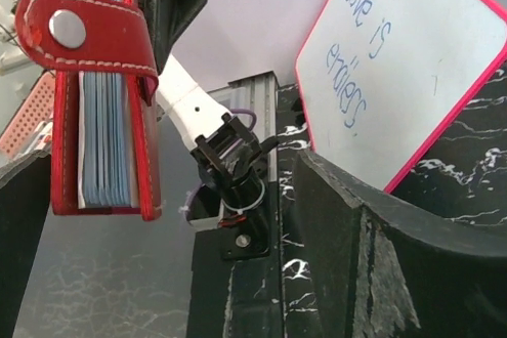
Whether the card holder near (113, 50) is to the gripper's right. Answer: No.
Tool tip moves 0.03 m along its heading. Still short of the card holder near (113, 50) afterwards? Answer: No.
